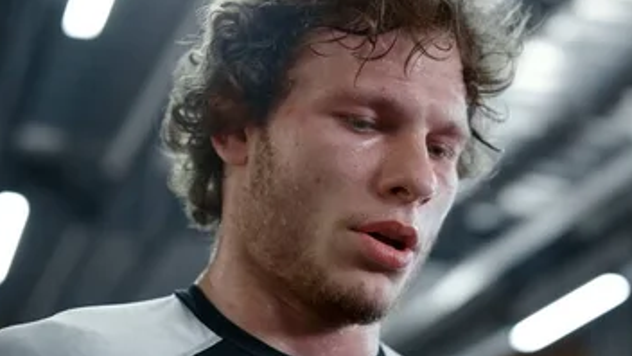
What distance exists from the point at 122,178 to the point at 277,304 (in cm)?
413

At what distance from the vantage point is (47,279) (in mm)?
6760

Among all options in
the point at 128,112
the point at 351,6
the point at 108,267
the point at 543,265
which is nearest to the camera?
the point at 351,6

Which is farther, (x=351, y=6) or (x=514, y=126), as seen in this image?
(x=514, y=126)

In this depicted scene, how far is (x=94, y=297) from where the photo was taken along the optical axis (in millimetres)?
7244

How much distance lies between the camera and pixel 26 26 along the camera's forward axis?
4.04 metres

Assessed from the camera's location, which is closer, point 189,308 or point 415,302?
point 189,308

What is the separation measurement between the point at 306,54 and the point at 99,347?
9.9 inches

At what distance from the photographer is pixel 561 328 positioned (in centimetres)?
618

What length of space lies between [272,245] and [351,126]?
10cm

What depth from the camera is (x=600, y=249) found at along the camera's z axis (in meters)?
5.63

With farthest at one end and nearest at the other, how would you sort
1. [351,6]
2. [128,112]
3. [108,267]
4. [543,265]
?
[108,267] → [543,265] → [128,112] → [351,6]

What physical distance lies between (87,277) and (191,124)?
5.76 meters

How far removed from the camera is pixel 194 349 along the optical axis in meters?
1.03

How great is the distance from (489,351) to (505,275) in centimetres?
91

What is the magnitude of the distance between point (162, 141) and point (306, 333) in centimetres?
34

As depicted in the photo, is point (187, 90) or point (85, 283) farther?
point (85, 283)

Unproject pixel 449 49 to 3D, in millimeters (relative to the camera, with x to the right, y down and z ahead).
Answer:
(97, -93, 1075)

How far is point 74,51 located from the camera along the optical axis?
4.62 metres

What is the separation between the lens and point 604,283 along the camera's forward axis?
568cm

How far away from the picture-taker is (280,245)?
1.02 m

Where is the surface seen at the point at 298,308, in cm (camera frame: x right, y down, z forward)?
(-1, 9, 104)

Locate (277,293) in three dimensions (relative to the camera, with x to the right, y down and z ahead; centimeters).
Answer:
(-3, 8, 104)
